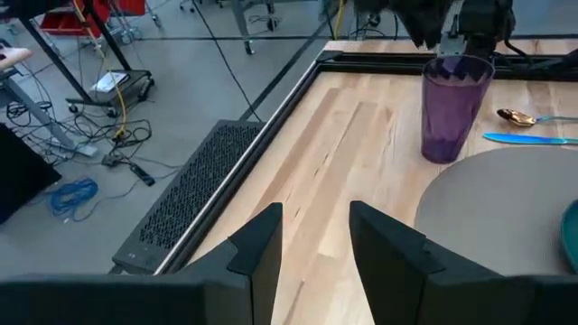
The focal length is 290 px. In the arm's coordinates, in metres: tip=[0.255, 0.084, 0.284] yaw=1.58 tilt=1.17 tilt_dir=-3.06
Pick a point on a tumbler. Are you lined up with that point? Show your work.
Tumbler: pixel (455, 107)
Going straight down, the gripper lands: below the picture
Offset right in the picture ≈ 0.195 m
Offset up in the picture ≈ 0.290 m
Picture right, in the arm's axes = (cos(yaw), sin(yaw)) = (cos(1.58), sin(1.58)) = (-0.009, 1.000)
Picture up, in the arm's axes = (-sin(yaw), cos(yaw)) = (-1.000, -0.009)
Move = offset right × picture right + offset up × picture up = 0.195 × (-0.009, 1.000) + 0.290 × (-1.000, -0.009) = (-0.292, 0.192) m
New position = tip + move = (0.255, 0.084) + (-0.292, 0.192) = (-0.037, 0.276) m
Length of the move = √((-0.292)² + 0.192²) = 0.349 m
Lined up (within 0.02 m)? 0.349 ≥ 0.02, so no
